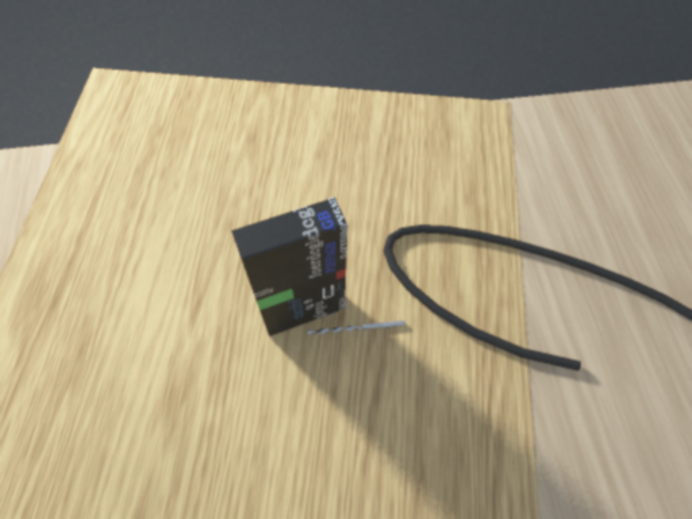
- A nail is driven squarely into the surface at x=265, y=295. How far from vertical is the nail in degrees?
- 90 deg.
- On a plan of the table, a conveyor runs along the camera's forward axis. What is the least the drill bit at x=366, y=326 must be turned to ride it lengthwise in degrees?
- 82 deg.
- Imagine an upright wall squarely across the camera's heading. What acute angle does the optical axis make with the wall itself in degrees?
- 27 deg.
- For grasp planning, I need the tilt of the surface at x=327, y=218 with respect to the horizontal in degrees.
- 0 deg.
